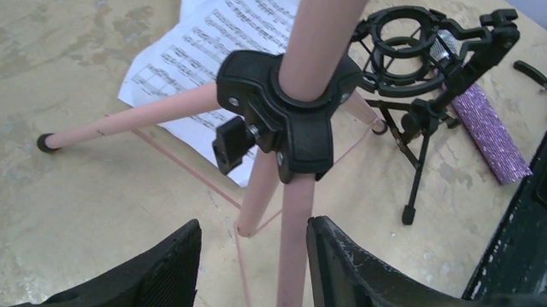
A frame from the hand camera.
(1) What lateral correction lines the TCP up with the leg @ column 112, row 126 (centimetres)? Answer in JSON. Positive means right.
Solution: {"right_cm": -11.1}
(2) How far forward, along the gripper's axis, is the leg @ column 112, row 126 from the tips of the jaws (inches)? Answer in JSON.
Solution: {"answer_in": 4.5}
